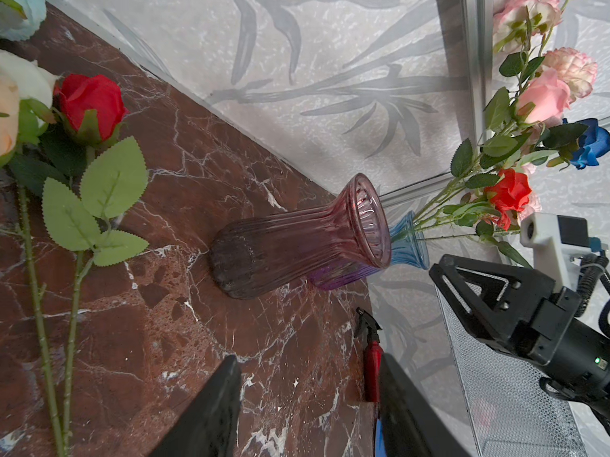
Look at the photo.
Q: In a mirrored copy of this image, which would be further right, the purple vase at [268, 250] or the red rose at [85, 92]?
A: The red rose
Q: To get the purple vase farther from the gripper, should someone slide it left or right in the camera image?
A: Left
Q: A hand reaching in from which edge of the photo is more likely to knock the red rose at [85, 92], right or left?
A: Left
